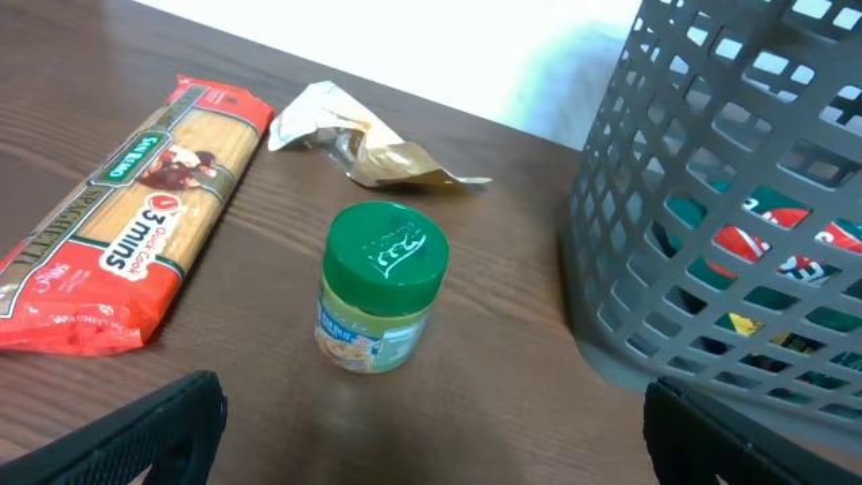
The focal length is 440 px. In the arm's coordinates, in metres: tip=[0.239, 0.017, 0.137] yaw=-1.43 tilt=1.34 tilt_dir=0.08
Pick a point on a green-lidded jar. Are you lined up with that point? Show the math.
Green-lidded jar: pixel (387, 247)
Spot straight below the gripper: below the picture
Gap right in the picture ≈ -0.008 m
Gap up in the picture ≈ 0.122 m
Picture right, in the arm's axes = (cos(yaw), sin(yaw)) = (cos(-1.43), sin(-1.43)) = (0.140, -0.990)
Picture up, in the arm's axes = (-sin(yaw), cos(yaw)) = (0.990, 0.140)
Move = gap right × picture right + gap up × picture up = -0.008 × (0.140, -0.990) + 0.122 × (0.990, 0.140) = (0.120, 0.025) m
Target = tip + move = (0.239, 0.017) + (0.120, 0.025) = (0.359, 0.042) m
Length of the move = √(0.120² + 0.025²) = 0.123 m
Lined up (within 0.02 m)? 0.123 ≥ 0.02, so no
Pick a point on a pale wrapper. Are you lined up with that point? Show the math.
Pale wrapper: pixel (325, 121)
Spot straight below the gripper: below the picture
Gap right in the picture ≈ -0.076 m
Gap up in the picture ≈ 0.333 m
Picture right, in the arm's axes = (cos(yaw), sin(yaw)) = (cos(-1.43), sin(-1.43)) = (0.140, -0.990)
Picture up, in the arm's axes = (-sin(yaw), cos(yaw)) = (0.990, 0.140)
Move = gap right × picture right + gap up × picture up = -0.076 × (0.140, -0.990) + 0.333 × (0.990, 0.140) = (0.319, 0.122) m
Target = tip + move = (0.239, 0.017) + (0.319, 0.122) = (0.558, 0.139) m
Length of the move = √(0.319² + 0.122²) = 0.342 m
Lined up (within 0.02 m)? 0.342 ≥ 0.02, so no
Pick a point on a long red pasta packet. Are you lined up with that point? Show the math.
Long red pasta packet: pixel (97, 267)
Spot straight below the gripper: below the picture
Gap right in the picture ≈ -0.157 m
Gap up in the picture ≈ 0.120 m
Picture right, in the arm's axes = (cos(yaw), sin(yaw)) = (cos(-1.43), sin(-1.43)) = (0.140, -0.990)
Picture up, in the arm's axes = (-sin(yaw), cos(yaw)) = (0.990, 0.140)
Move = gap right × picture right + gap up × picture up = -0.157 × (0.140, -0.990) + 0.120 × (0.990, 0.140) = (0.097, 0.172) m
Target = tip + move = (0.239, 0.017) + (0.097, 0.172) = (0.336, 0.189) m
Length of the move = √(0.097² + 0.172²) = 0.197 m
Lined up (within 0.02 m)? 0.197 ≥ 0.02, so no
